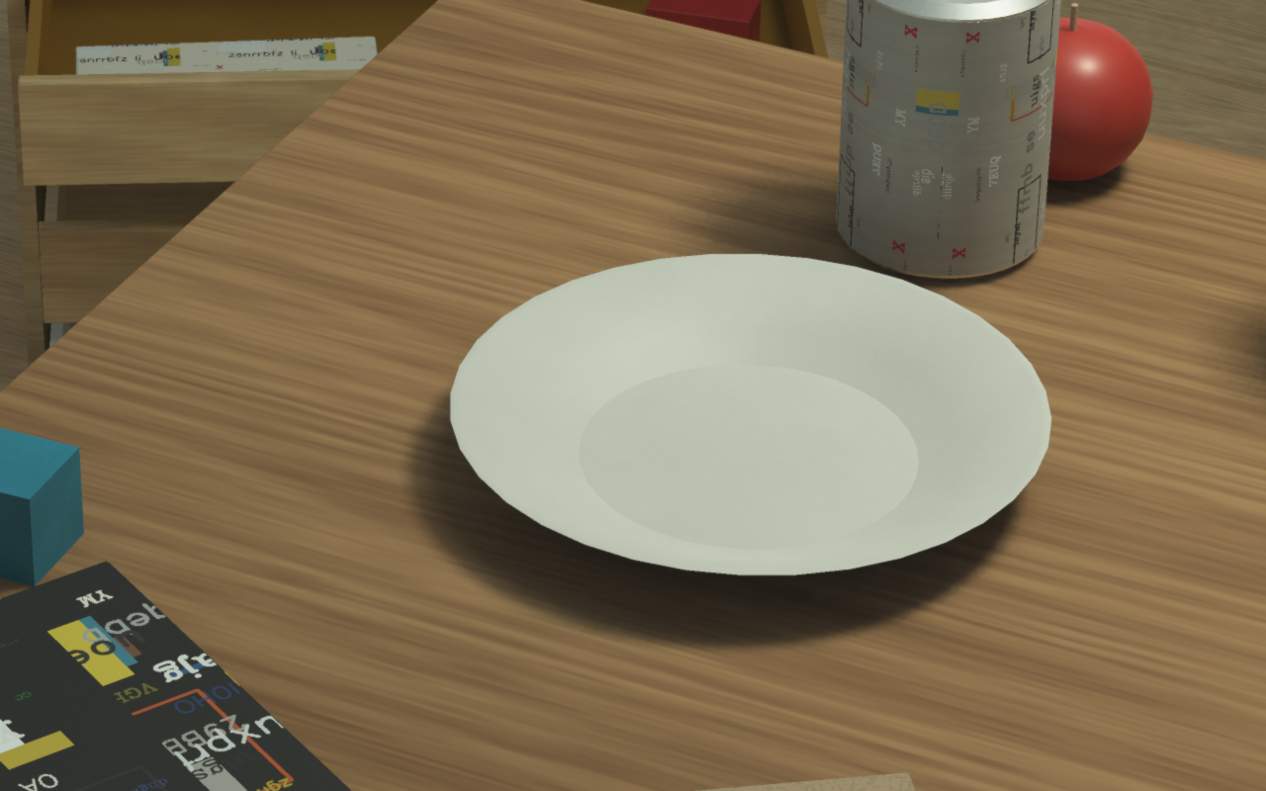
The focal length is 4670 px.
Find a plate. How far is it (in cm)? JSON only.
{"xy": [750, 414], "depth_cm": 156.0}
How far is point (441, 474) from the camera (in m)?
1.534
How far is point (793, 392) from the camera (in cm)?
157.3
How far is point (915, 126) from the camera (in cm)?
160.9
